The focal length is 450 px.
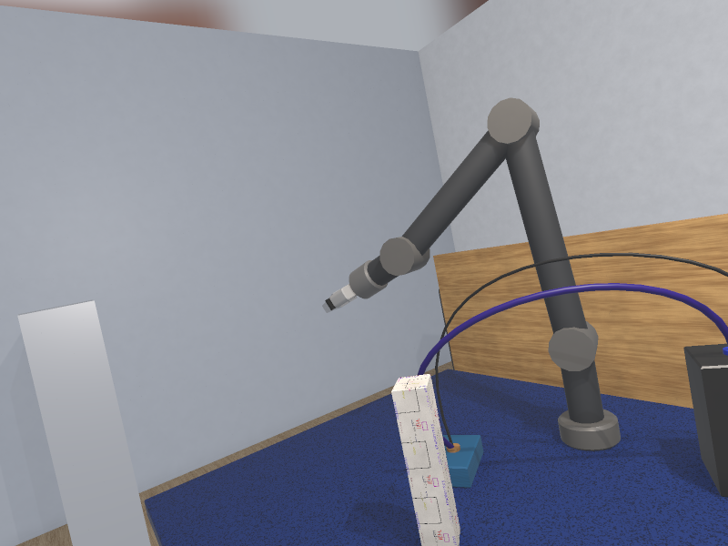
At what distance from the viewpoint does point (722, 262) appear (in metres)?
0.672

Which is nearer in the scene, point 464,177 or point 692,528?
point 692,528

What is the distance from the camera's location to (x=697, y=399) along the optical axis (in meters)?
0.537

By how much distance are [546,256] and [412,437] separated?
0.333 metres

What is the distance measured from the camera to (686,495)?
51.5 cm

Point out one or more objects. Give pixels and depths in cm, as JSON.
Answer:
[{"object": "box", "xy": [426, 460], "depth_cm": 48.9}]

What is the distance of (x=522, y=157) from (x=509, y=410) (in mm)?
464

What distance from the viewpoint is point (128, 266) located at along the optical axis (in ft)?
7.862

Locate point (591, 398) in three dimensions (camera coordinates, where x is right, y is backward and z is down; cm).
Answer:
(32.8, -65.3, 18.1)

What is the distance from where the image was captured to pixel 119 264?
2373 millimetres

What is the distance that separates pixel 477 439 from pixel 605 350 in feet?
1.114

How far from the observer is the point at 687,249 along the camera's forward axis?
0.706 m

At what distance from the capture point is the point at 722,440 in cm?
49.3

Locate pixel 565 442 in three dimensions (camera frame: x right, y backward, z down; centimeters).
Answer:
(30.0, -67.3, 25.3)

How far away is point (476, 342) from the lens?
3.655ft

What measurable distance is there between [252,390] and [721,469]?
2.515 m

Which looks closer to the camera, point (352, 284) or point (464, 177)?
point (464, 177)

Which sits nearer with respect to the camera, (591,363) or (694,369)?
(694,369)
